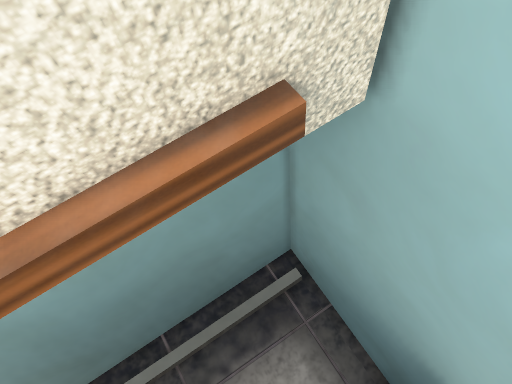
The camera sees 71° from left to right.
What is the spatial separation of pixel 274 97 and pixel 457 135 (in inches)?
9.65

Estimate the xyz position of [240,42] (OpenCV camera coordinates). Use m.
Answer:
(-0.014, -0.131, 0.313)

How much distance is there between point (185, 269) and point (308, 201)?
500mm

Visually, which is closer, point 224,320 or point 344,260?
point 344,260

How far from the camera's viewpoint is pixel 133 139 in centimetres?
32.9

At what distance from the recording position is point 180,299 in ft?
4.820

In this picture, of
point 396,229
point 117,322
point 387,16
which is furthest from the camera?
point 117,322

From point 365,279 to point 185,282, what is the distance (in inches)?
26.38

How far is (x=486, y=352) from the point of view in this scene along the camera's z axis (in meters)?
0.670

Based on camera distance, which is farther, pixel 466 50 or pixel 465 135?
pixel 465 135

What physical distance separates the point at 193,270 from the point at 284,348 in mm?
633

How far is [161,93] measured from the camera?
30.7cm

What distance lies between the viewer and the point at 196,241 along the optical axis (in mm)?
1140

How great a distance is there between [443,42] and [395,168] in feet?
0.817

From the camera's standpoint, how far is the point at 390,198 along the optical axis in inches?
26.52

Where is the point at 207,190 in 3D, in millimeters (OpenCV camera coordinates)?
(-53, -2, 390)

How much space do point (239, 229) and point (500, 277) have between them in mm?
851

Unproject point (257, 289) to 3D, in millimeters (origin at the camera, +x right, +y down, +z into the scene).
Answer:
(7, 479, 1749)

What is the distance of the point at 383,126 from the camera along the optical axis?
57.0 cm

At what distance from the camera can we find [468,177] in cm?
46.8

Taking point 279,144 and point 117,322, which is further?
point 117,322

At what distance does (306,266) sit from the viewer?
172.5 cm

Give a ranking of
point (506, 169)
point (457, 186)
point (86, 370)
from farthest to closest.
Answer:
point (86, 370), point (457, 186), point (506, 169)
